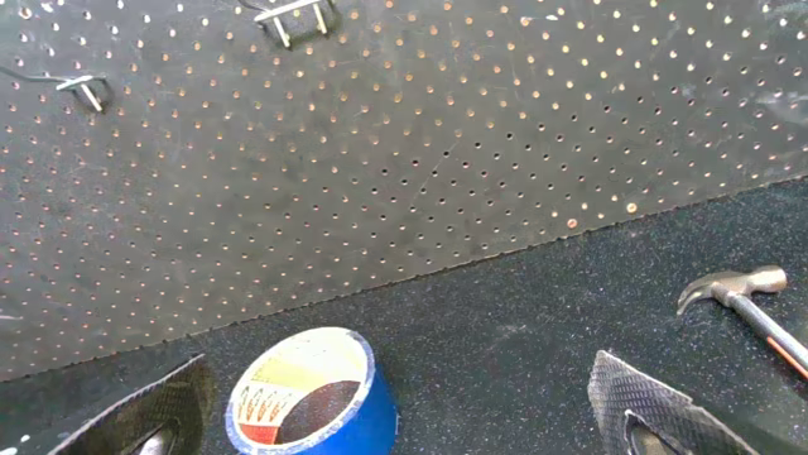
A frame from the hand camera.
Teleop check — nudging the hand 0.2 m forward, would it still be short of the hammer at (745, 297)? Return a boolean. False
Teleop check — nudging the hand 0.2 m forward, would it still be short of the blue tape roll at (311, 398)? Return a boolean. False
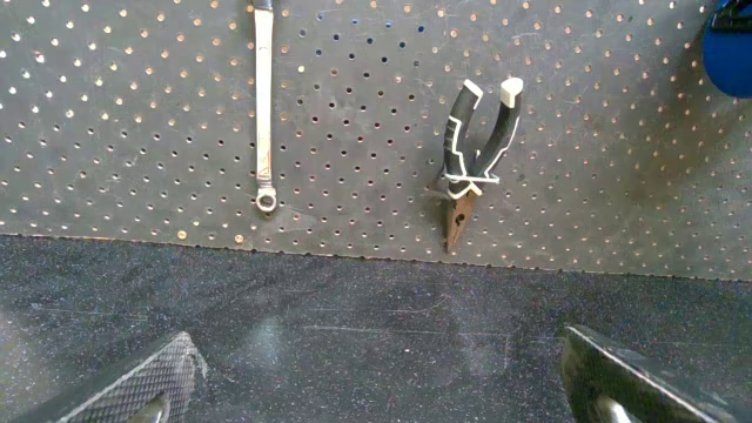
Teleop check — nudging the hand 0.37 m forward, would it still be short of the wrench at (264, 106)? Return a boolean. False
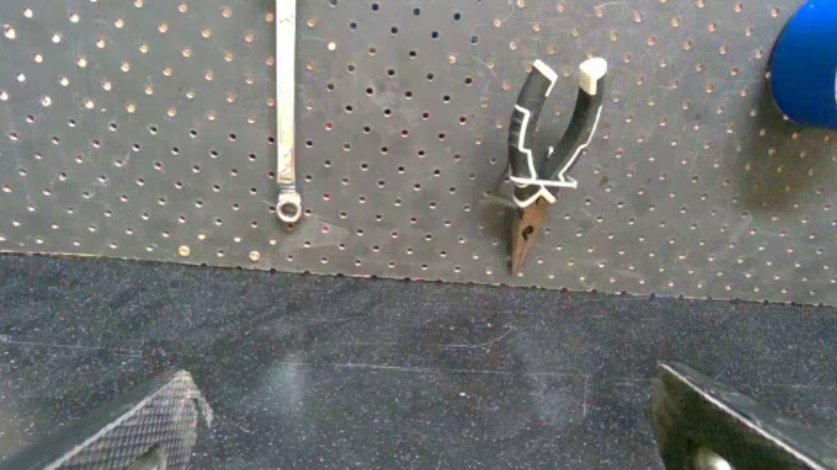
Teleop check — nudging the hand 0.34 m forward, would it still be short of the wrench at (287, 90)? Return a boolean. False
